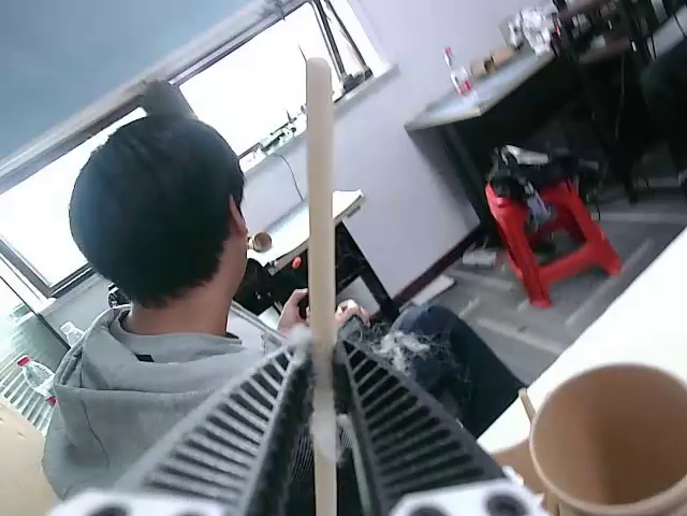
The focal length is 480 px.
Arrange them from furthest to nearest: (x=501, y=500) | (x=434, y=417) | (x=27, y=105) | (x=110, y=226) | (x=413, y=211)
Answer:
(x=413, y=211), (x=27, y=105), (x=110, y=226), (x=434, y=417), (x=501, y=500)

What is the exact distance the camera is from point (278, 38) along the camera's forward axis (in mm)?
2256

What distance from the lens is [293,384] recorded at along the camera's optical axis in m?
0.112

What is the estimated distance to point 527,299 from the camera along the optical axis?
1.933 m

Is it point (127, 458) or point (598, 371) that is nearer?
point (598, 371)

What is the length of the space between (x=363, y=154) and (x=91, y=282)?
1383 millimetres

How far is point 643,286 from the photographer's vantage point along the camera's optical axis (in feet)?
1.854

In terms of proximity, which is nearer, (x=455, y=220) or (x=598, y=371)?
(x=598, y=371)

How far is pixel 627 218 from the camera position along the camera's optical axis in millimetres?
1995

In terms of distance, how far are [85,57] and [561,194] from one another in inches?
75.63

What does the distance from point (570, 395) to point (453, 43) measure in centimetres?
249.1

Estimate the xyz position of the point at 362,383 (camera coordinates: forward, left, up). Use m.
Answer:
(0.112, -0.004, -0.029)

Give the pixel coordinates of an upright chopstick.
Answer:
(318, 162)

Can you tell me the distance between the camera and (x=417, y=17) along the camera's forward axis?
92.79 inches

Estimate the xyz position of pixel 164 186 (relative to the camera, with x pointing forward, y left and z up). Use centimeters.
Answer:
(47.9, 17.7, 7.1)

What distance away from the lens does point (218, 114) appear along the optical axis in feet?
7.328

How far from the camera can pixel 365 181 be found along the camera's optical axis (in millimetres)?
2396

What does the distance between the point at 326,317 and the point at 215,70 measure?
2315mm
